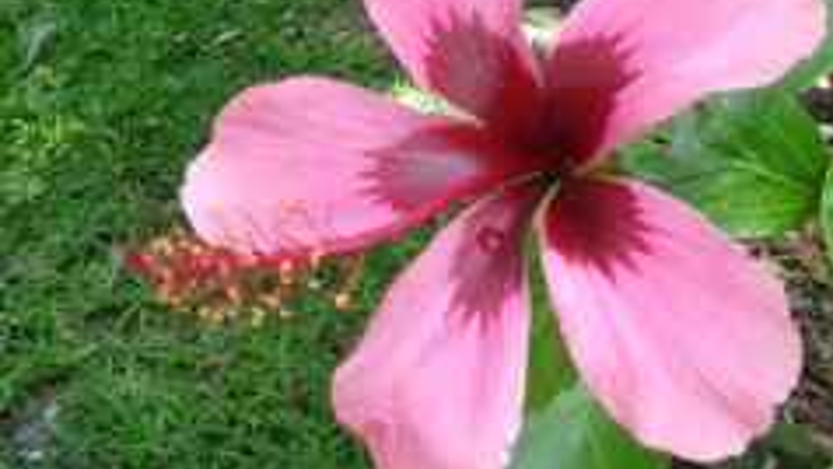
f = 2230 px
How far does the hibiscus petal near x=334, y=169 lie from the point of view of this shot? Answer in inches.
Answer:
20.6 inches
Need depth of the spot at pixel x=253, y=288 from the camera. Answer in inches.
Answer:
20.8 inches
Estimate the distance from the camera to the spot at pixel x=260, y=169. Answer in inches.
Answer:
20.3 inches
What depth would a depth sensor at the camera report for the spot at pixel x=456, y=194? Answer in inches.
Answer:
20.9 inches
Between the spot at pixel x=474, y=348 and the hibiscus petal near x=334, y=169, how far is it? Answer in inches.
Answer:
2.2 inches
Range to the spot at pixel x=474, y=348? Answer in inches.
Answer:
19.9 inches
